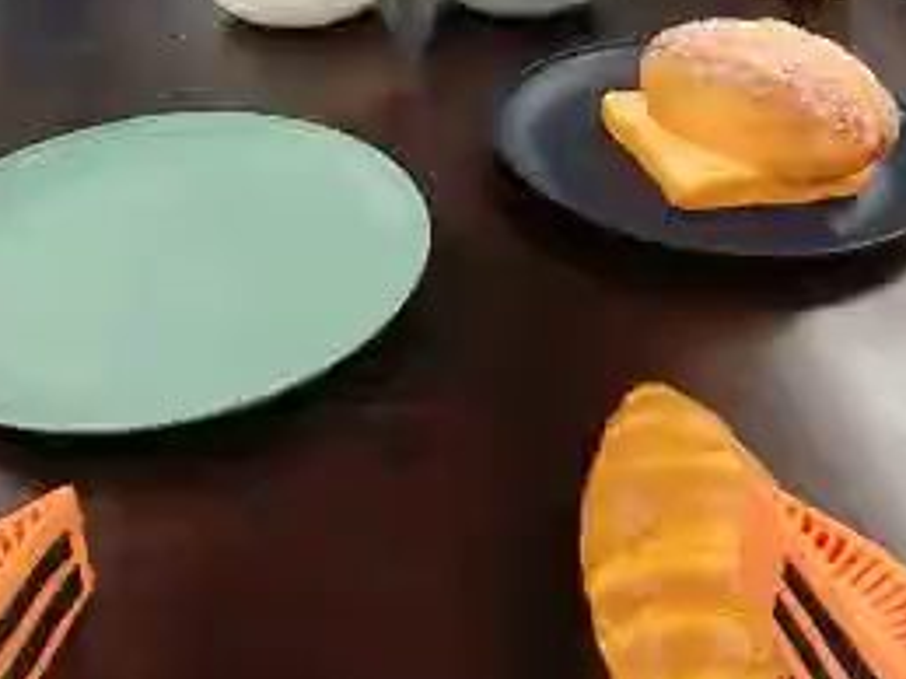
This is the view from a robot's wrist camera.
[request] Quick check: width of the bun at (x=757, y=92), in cm?
[reply] 6.8
[request] The bun at (x=757, y=92) — real length, in cm?
[reply] 12.8
[request] What distance is there between the green plate at (x=166, y=267) and the bun at (x=757, y=92), in cm?
[reply] 29.7
